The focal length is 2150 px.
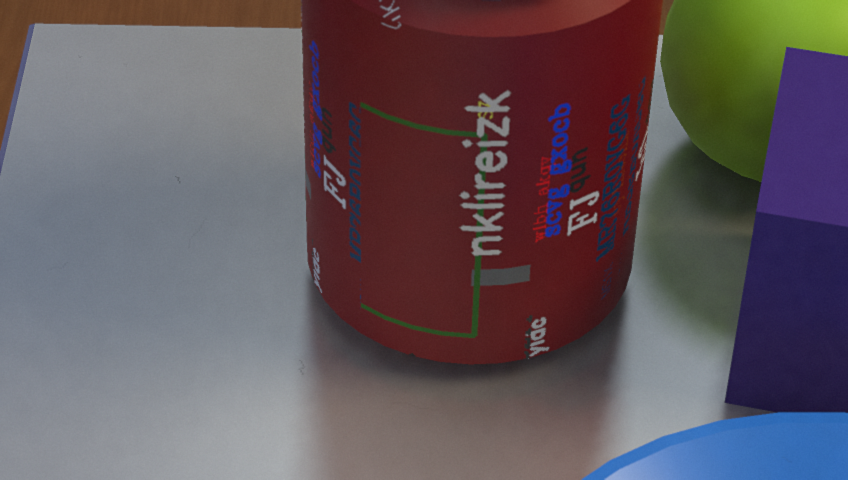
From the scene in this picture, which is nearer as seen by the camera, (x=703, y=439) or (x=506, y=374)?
(x=703, y=439)

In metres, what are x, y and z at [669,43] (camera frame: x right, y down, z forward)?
(0.059, -0.047, 0.518)

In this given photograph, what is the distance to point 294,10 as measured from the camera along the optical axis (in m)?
1.909

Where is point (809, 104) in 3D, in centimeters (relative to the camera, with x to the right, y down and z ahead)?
(8.4, -2.9, 46.7)

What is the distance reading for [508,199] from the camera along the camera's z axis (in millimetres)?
446

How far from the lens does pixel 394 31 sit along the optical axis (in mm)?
422

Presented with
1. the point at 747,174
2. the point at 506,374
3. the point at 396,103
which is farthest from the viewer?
the point at 747,174

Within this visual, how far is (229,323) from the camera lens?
19.49 inches

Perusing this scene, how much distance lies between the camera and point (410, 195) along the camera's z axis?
44.9 cm

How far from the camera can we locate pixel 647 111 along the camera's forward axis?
464 mm

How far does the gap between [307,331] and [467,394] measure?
41 mm

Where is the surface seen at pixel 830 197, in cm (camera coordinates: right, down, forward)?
(8.4, -0.9, 44.4)

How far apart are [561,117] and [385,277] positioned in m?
0.059

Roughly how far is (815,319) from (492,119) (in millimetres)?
85

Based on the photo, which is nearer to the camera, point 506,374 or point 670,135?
point 506,374

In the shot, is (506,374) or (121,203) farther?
(121,203)

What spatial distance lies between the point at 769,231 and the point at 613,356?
0.061 m

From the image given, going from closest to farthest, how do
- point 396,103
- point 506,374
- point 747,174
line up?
point 396,103
point 506,374
point 747,174

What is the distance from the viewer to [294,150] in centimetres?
54.1

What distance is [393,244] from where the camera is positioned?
46.0 centimetres

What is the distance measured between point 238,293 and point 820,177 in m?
0.140

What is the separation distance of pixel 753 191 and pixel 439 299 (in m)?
0.106

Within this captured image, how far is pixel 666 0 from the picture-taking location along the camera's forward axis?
76.02 inches
